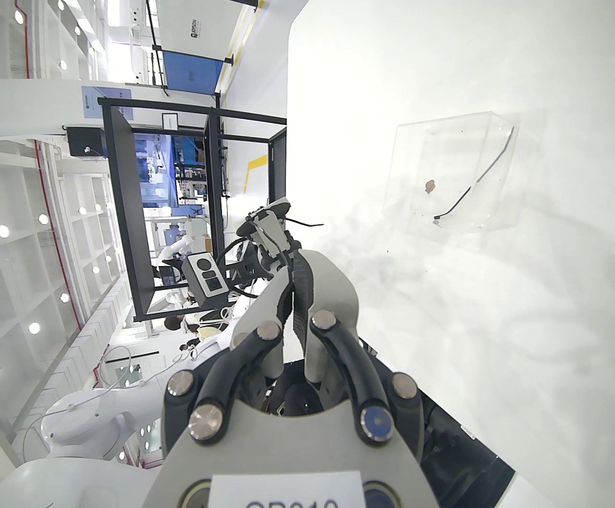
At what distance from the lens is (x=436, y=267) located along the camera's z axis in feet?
0.840

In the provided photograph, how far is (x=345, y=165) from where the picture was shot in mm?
385

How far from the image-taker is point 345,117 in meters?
0.372

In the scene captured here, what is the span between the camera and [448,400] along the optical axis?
0.833ft

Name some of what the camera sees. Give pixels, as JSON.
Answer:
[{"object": "clear plastic box", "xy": [450, 143]}]

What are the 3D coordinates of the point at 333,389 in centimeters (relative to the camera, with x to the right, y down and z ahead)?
(1.1, 4.7, 8.0)

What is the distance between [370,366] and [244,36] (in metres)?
3.851

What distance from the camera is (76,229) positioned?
3.873 metres

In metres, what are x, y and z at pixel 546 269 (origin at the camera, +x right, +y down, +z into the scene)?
(0.191, 0.012, 0.167)

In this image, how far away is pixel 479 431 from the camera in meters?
0.222

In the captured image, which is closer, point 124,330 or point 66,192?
point 66,192

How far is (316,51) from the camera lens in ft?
1.400

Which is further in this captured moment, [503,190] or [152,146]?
[152,146]

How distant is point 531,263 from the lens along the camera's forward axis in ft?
0.579

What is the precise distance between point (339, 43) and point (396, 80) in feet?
0.568

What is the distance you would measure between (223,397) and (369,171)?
33.8cm

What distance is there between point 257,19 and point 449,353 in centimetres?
335.8

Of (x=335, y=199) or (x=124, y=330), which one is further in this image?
(x=124, y=330)
